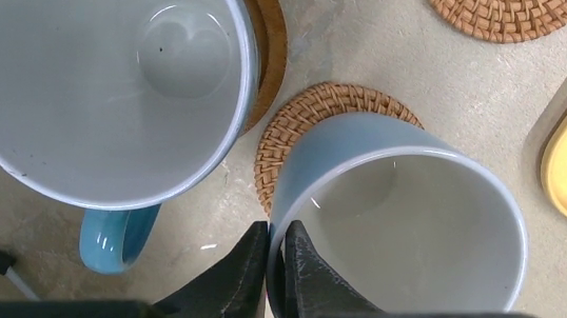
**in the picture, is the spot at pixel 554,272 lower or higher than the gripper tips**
Lower.

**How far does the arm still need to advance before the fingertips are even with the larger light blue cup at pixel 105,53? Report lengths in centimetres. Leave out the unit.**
6.7

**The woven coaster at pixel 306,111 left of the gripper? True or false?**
False.

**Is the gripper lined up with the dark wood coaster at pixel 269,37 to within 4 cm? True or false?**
True.

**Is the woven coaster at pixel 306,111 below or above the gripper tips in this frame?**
Above.

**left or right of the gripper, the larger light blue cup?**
left

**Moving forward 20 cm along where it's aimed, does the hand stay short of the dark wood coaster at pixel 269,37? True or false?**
False.

